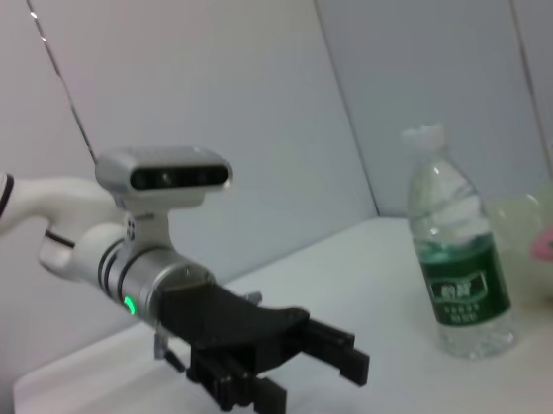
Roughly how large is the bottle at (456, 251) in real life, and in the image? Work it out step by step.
Actual span ≈ 18.0 cm
Edges: (421, 127), (486, 356)
Span in pixels = √((486 − 421)² + (356 − 127)²) = 238 px
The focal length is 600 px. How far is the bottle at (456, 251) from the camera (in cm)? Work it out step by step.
Depth = focal length × actual span / span in pixels = 600 × 18.0 / 238 = 45.4 cm
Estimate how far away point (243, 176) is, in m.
0.93
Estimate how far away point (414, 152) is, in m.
0.44
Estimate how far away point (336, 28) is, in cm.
92.5
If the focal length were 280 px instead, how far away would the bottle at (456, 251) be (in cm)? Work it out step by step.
Depth = focal length × actual span / span in pixels = 280 × 18.0 / 238 = 21.2 cm
